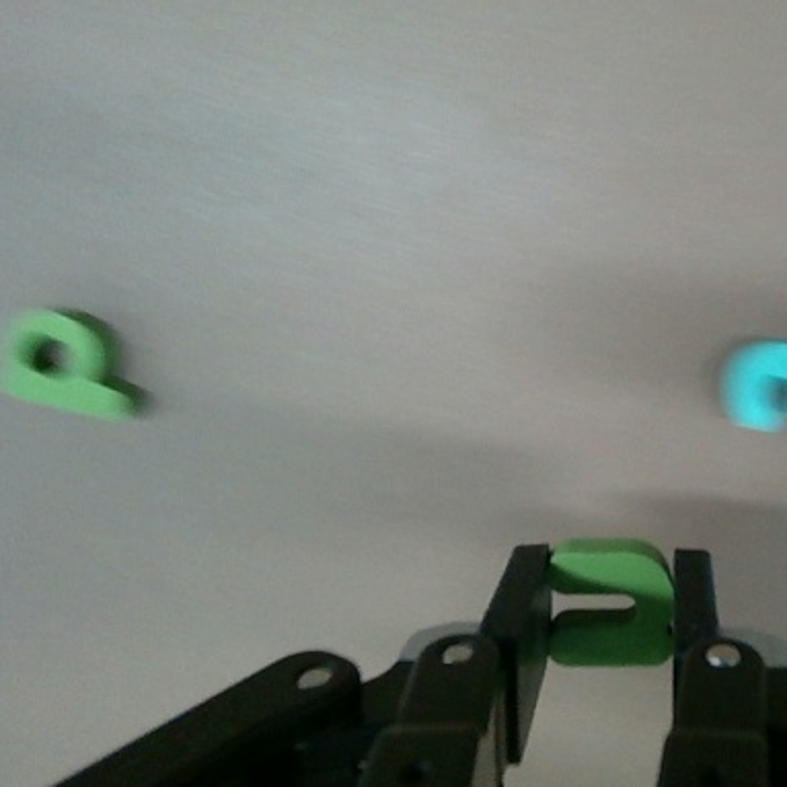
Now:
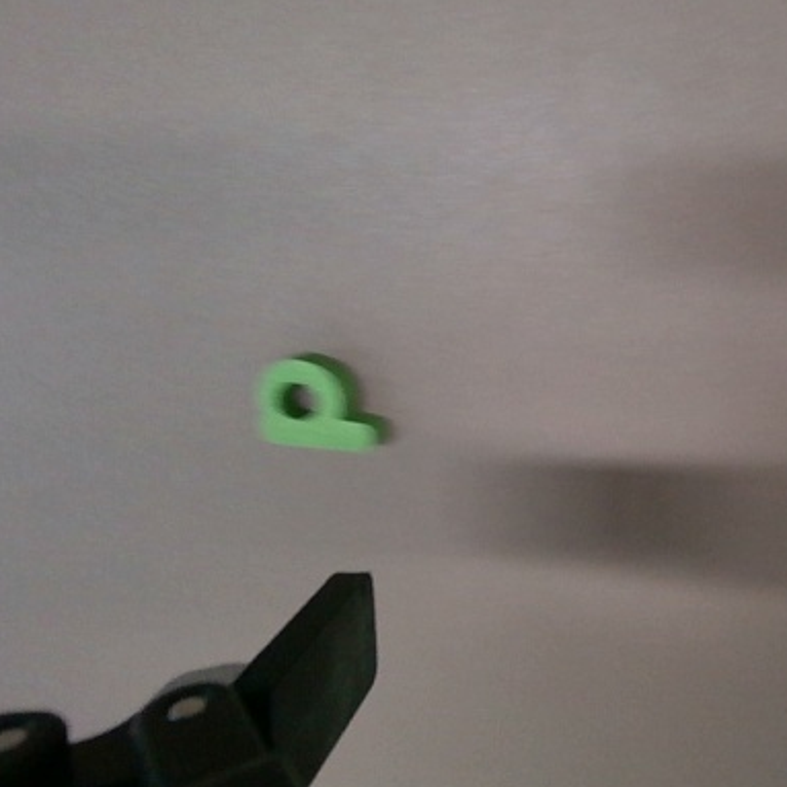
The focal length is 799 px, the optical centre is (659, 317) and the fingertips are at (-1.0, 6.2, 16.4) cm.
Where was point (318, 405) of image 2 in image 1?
[71, 364]
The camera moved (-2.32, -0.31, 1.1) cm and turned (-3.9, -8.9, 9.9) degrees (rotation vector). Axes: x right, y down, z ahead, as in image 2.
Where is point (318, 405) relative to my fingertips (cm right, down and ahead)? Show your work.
In image 1: (71, 364)
Lens distortion: small
Corrected for the turn = (71, 364) rotated by (3.9, 8.9, -9.9) degrees = (256, 389)
Parallax in x = 256 - 318 = -62 px
Pixels from centre = 256 - 659 = -403 px
Depth = (focal length * move right - pixels from centre * move ahead) / parallax = (799 * (-2.32) - (-403) * 1.1) / (-62) = (-1853.68 - (-443.3)) / (-62) = -1410.38 / (-62) = 22.7 cm
Right of the camera = (x - centre x) * depth / focal length = (318 - 659) * 22.7 / 799 = -9.7 cm
Down from the camera = (y - centre y) * depth / focal length = (405 - 317) * 22.7 / 799 = 2.5 cm
Offset = (right, down, depth) - fingertips = (-9.7, 2.5, 22.7) - (-1.0, 6.2, 16.4) = (-8.7, -3.7, 6.3) cm
Between the fingers? no
